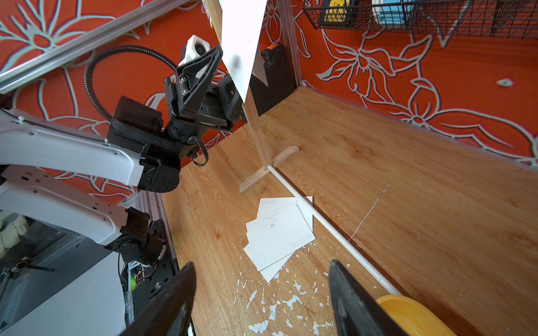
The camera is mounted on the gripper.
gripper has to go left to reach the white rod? nope
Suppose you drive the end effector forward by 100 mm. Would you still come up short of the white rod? yep
